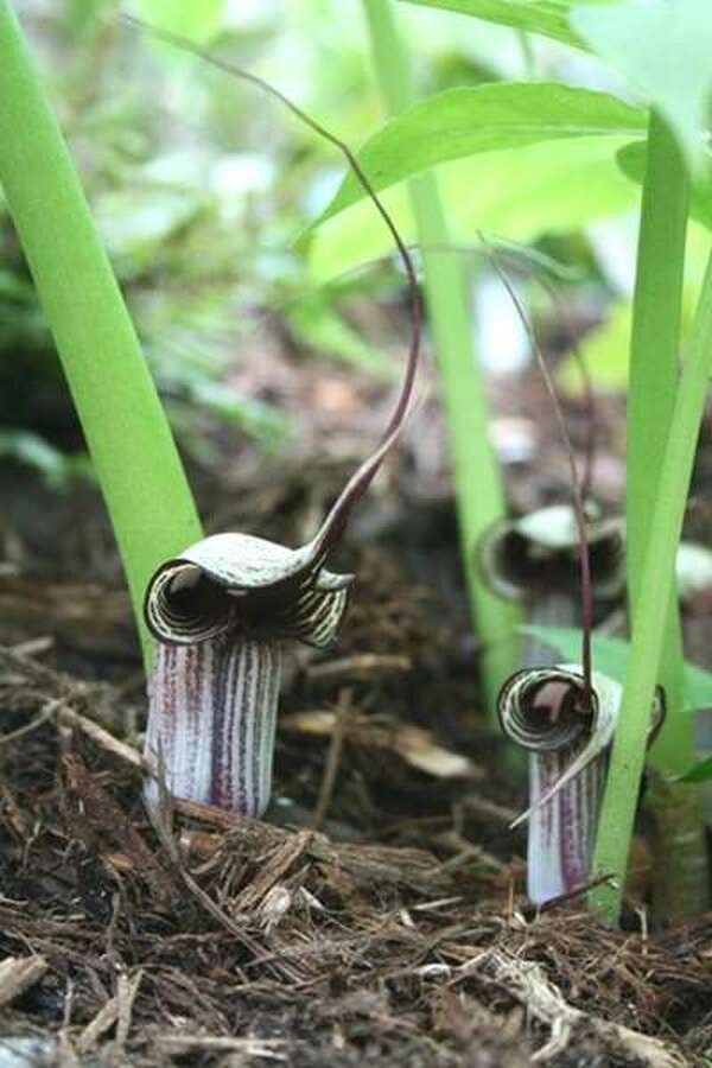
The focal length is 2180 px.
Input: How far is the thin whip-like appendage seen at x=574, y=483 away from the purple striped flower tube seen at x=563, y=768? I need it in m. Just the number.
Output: 0.101
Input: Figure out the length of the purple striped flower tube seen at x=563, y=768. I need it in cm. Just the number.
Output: 7.4
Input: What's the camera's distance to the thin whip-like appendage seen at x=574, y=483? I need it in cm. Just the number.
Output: 64.8
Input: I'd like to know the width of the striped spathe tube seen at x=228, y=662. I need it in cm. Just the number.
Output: 4.4
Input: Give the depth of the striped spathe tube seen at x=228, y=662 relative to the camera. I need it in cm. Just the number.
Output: 68.4
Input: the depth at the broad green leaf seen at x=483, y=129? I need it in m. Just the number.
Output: 0.649
